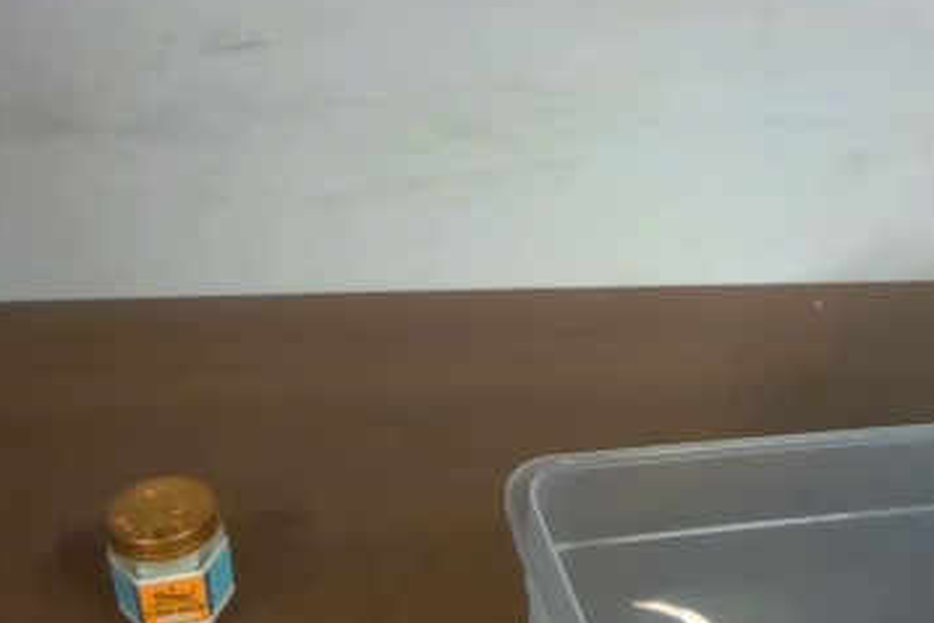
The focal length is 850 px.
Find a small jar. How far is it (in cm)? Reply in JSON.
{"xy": [171, 553], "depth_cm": 30.5}
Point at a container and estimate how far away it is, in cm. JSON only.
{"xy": [741, 564], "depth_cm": 29.6}
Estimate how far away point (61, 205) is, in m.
0.561
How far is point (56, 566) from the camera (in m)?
0.356
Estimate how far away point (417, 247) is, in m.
0.615
